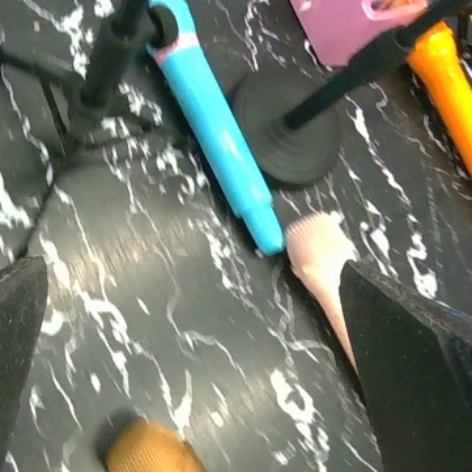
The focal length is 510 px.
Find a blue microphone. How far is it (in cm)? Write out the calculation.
Position in the image: (181, 60)
Opposite edges: (190, 126), (229, 108)
Span in pixels = √((229 - 190)² + (126 - 108)²) = 43 px
Actual span ≈ 3.2 cm
Depth = focal length × actual span / span in pixels = 510 × 3.2 / 43 = 38.0 cm
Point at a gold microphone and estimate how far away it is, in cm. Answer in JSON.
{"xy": [154, 467], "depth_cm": 29.5}
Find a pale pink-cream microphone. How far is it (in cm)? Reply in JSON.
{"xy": [320, 250], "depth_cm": 37.5}
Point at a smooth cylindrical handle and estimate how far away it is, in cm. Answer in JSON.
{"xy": [434, 60], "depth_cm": 48.4}
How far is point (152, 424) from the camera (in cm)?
31.5
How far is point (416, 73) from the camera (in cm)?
50.5
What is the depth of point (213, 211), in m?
0.399
